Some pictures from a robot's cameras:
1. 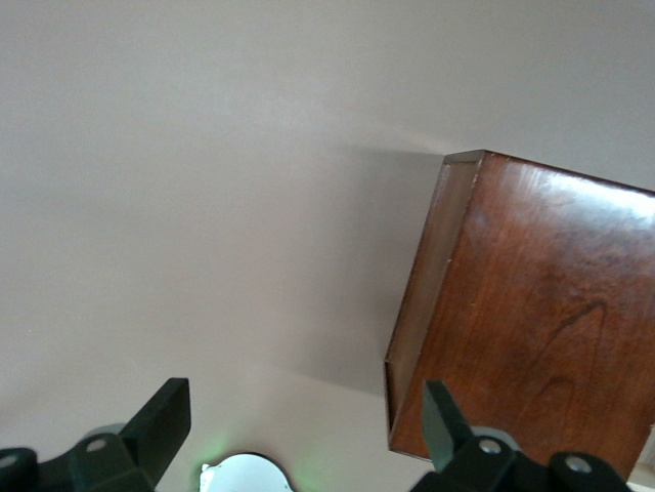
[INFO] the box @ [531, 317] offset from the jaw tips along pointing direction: 239 mm
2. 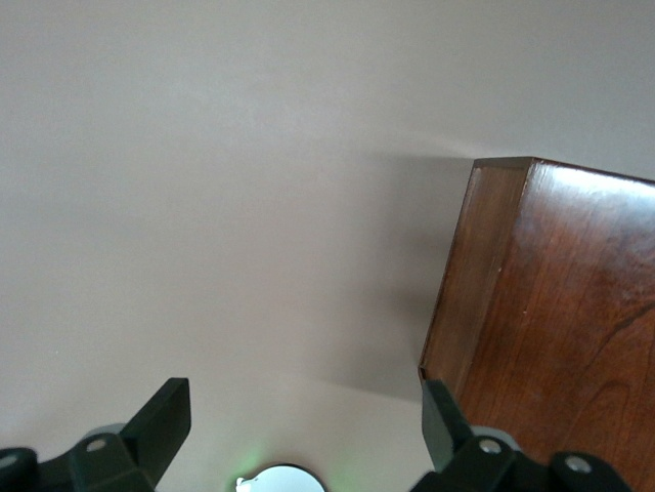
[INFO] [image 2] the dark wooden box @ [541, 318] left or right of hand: Right
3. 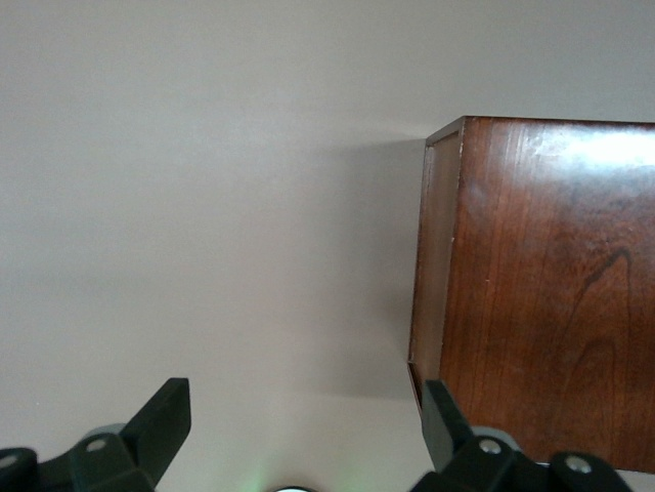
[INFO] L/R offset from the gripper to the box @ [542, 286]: Right 212 mm
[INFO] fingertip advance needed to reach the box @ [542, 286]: 214 mm
